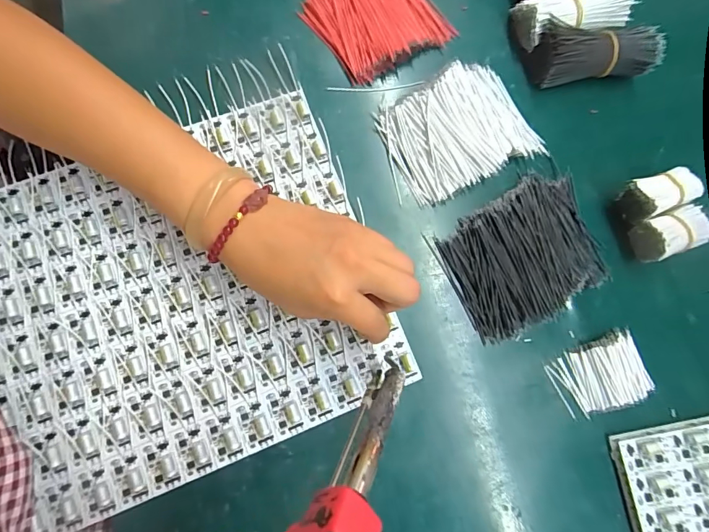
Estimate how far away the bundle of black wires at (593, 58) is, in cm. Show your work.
Opposite edges: (522, 58), (665, 39)
Actual span ≈ 11.9 cm
Apparent span = √((665 − 522)² + (58 − 39)²) = 144 px
Focal length ≈ 420 px
Depth = focal length × actual span / apparent span = 420 × 11.9 / 144 = 34.7 cm
